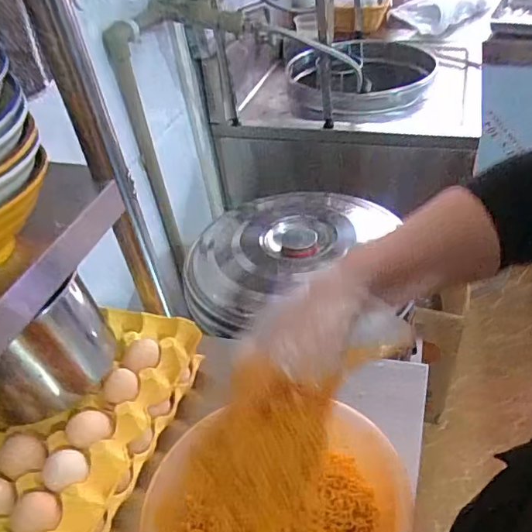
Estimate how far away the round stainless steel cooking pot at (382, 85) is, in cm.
135.7
